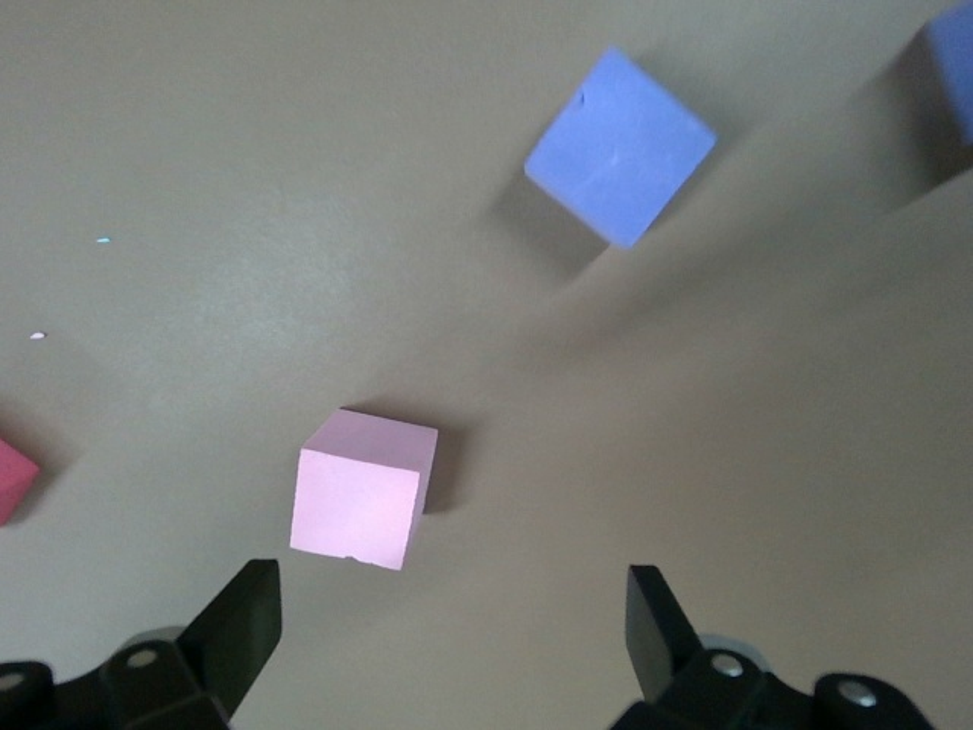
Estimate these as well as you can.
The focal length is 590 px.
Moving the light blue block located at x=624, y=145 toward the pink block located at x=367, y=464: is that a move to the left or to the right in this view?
Left
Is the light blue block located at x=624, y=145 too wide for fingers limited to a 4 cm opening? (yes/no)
Yes
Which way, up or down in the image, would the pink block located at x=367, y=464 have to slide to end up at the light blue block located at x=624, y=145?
Up
